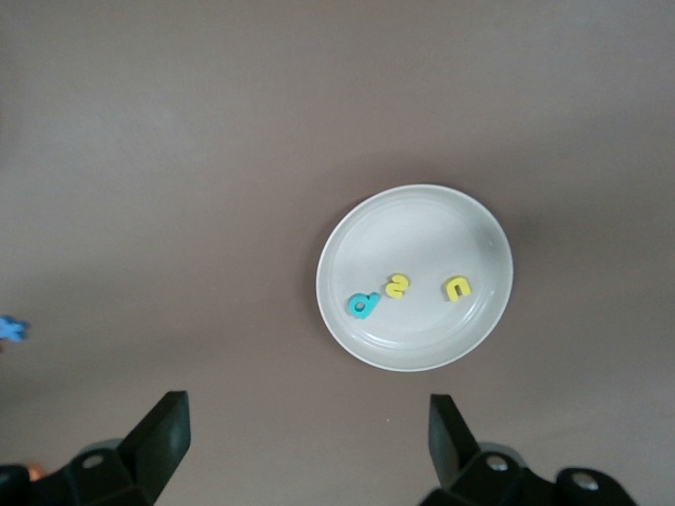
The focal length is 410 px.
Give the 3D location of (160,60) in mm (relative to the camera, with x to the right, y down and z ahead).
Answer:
(-163, -176, 367)

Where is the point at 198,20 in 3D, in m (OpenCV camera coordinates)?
(-0.126, -0.208, 0.359)

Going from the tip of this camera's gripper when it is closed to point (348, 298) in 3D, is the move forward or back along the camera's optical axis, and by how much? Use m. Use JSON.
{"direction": "forward", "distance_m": 0.265}

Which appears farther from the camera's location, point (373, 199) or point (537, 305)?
point (537, 305)

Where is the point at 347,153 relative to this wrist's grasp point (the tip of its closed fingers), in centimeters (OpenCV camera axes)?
(1.8, -15.8, 23.1)

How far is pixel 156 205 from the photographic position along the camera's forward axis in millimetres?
403

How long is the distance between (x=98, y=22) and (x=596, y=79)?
45.9 centimetres

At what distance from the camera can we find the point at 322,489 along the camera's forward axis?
1.663 feet

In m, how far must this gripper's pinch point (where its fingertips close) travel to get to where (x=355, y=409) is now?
0.336

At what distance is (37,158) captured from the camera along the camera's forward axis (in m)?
0.387

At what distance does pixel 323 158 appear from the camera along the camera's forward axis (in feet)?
1.298

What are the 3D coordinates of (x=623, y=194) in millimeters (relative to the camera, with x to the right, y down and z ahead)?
(291, -62, 415)

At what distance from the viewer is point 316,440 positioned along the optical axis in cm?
48.6

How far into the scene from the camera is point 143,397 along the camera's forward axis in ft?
1.516

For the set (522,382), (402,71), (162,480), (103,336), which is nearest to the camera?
(162,480)

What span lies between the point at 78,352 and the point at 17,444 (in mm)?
148

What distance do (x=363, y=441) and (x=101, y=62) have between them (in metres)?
0.483

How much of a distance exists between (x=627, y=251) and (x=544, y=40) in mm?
235

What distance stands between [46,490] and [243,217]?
324mm

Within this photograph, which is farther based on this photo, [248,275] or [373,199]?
[248,275]

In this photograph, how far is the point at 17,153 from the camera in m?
0.385

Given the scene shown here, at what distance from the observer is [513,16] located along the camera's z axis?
0.367 metres

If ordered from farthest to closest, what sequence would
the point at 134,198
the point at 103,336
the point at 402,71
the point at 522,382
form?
the point at 522,382 > the point at 103,336 > the point at 134,198 > the point at 402,71

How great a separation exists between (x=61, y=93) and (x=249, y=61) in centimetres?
17.6

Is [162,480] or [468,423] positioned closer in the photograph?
[162,480]

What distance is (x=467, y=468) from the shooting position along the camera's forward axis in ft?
0.341

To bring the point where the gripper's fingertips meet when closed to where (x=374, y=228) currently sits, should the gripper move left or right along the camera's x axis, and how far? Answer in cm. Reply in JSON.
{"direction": "right", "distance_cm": 4.5}
